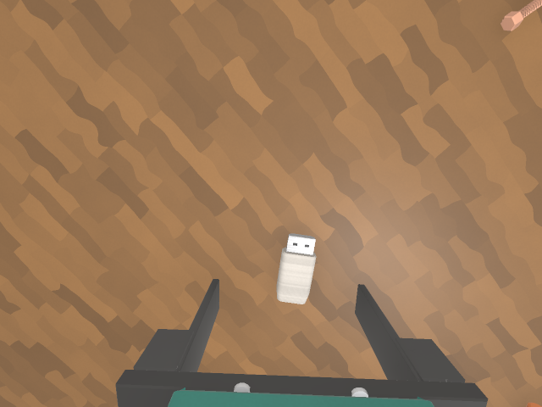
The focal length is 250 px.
The plug seen at (296, 269) or point (323, 359): which one is nearer the camera?
=> The plug seen at (296, 269).
How far apart, point to point, are the plug seen at (296, 269) and point (323, 359)?
=> 2.7 inches.
Measure how far point (494, 345) and point (415, 158) are from each other.
=> 4.9 inches.
Estimate the camera's range to point (274, 206).
=> 5.3 inches.
I need to know: is point (228, 255) over 2 inches from the camera? (yes/no)
=> Yes.
